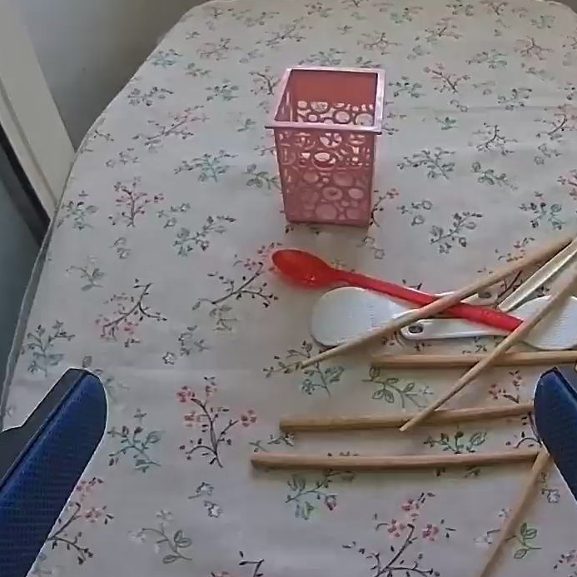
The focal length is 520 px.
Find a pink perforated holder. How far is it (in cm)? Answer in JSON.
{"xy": [330, 156], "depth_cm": 36.4}
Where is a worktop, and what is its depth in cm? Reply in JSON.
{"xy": [488, 72], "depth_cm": 56.5}
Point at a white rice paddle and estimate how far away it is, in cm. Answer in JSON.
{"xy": [346, 314], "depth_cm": 35.1}
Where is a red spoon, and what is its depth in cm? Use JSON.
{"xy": [388, 285], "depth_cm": 36.0}
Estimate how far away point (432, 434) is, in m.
0.296
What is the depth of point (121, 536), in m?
0.250
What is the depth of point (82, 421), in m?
0.091
